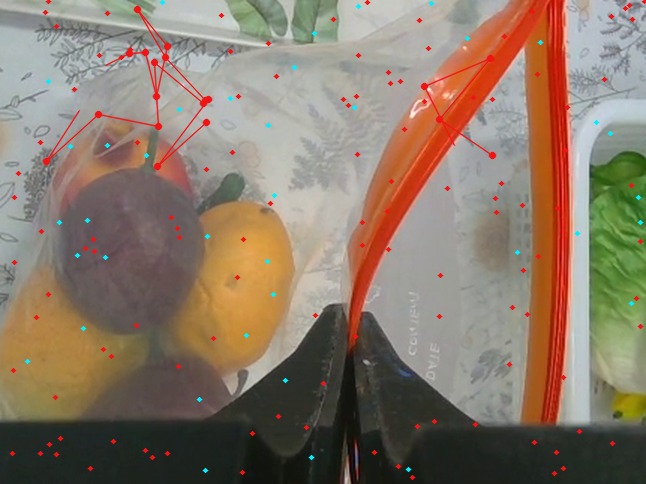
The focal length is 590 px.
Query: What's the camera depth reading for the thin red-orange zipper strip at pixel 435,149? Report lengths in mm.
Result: Roughly 126 mm.
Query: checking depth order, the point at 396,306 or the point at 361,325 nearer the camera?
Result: the point at 361,325
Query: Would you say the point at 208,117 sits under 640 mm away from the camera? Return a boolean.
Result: true
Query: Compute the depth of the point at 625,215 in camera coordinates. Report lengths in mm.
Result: The point at 625,215 sits about 353 mm away.
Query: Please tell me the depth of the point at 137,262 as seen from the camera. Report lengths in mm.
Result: It's roughly 253 mm from the lens.
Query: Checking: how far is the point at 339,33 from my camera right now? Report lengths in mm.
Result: About 366 mm from the camera.
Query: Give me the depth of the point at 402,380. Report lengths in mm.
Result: It's 94 mm away.
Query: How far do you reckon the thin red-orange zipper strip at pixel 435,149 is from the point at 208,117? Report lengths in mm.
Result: Roughly 239 mm.
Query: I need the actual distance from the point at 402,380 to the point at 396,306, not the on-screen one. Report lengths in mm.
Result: Just about 305 mm.
